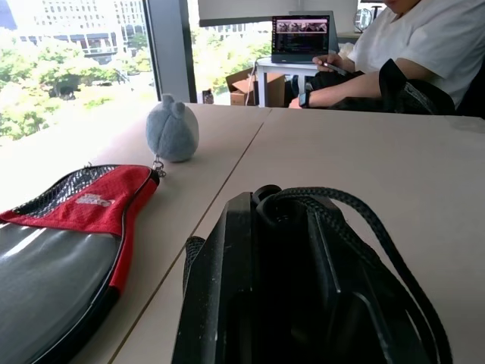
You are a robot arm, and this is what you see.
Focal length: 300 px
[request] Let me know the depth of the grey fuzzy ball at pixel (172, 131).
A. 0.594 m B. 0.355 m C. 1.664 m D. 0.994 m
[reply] B
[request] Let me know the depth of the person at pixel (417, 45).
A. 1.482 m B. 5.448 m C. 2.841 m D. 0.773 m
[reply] D
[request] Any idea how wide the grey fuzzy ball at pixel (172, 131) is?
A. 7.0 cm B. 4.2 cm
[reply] A
